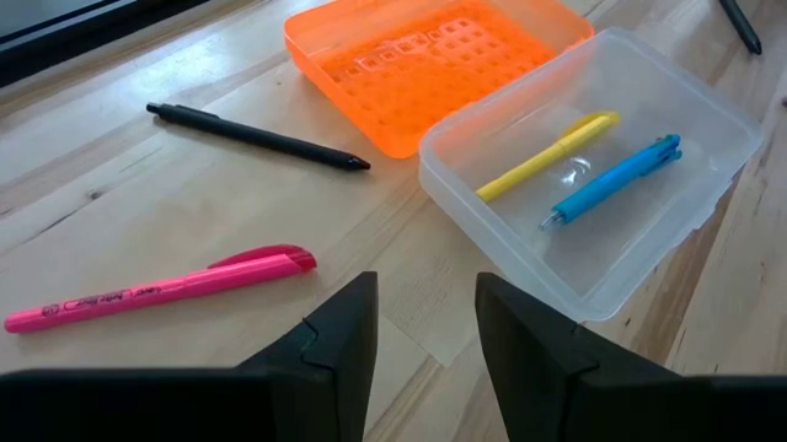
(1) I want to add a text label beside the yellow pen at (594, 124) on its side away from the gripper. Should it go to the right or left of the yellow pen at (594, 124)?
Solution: Right.
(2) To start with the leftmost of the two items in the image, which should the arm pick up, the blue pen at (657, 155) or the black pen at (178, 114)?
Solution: The black pen.
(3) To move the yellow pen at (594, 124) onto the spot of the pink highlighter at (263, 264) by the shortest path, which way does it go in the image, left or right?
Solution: Left.
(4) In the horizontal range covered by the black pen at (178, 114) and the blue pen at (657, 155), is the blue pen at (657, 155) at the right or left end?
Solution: Right.
